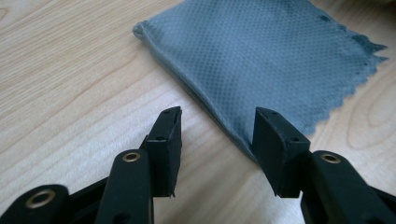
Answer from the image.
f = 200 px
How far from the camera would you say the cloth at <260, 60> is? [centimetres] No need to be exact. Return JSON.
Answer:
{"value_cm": 13}
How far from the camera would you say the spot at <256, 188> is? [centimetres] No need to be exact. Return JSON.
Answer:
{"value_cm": 10}
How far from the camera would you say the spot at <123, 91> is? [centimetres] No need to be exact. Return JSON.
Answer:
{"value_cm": 12}
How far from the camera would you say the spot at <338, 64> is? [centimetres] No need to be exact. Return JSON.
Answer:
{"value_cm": 13}
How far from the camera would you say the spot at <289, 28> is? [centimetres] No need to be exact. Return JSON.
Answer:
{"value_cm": 15}
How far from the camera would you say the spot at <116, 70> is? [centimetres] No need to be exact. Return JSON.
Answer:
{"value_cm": 13}
